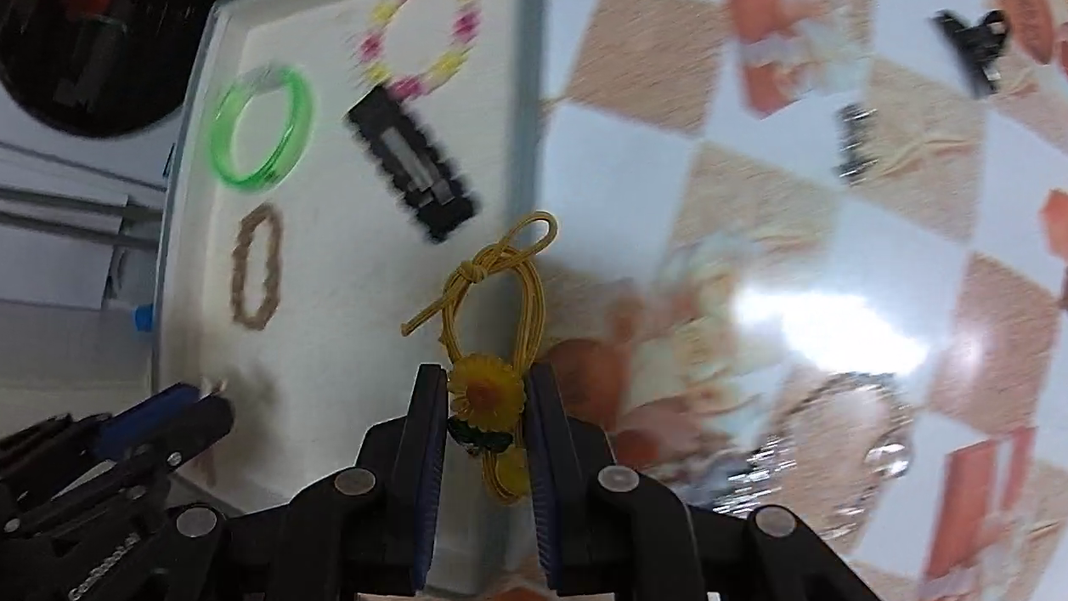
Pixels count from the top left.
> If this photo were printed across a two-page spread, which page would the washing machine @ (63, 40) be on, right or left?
Left.
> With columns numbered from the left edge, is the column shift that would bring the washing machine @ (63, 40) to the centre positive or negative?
Positive.
